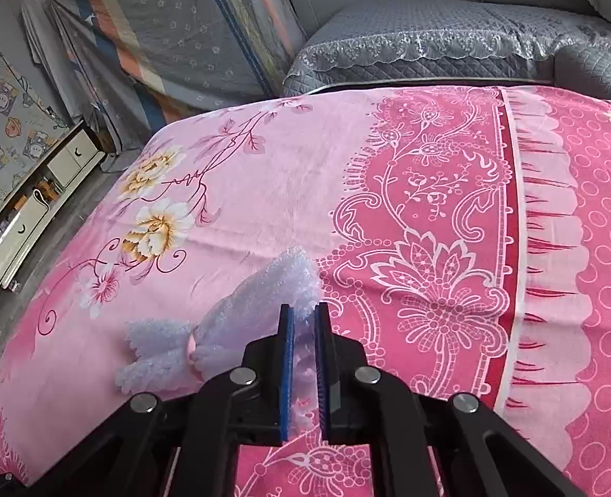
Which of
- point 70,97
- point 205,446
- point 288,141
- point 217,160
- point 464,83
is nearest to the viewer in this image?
point 205,446

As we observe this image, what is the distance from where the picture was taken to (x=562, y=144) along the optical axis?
0.628ft

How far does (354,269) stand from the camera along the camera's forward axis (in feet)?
0.660

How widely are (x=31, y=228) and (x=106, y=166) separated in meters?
0.858

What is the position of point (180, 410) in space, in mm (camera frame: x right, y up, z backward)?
(-32, -42, -71)

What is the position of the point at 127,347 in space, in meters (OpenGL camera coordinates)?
(-0.141, -0.080, -0.218)

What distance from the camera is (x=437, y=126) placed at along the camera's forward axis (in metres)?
0.253

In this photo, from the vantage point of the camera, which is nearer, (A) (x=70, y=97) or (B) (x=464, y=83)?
(B) (x=464, y=83)

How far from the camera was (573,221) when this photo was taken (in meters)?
0.155

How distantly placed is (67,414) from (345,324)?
0.810 feet

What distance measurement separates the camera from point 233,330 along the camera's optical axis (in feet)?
0.442

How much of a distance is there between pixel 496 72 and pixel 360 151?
924 millimetres

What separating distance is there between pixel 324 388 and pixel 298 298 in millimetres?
46

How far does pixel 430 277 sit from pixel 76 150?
2964 millimetres

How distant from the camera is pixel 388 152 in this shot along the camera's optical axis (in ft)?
0.838

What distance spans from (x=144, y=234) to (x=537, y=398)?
0.350 meters

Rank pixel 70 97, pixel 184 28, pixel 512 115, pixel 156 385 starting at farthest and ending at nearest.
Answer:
pixel 70 97
pixel 184 28
pixel 512 115
pixel 156 385

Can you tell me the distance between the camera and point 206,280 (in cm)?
23.6

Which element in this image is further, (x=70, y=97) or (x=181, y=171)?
(x=70, y=97)

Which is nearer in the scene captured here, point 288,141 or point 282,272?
point 282,272

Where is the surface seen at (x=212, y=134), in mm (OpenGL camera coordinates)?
(-123, 148, -392)

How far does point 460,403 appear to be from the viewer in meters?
0.068

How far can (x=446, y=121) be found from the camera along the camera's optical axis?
253 mm
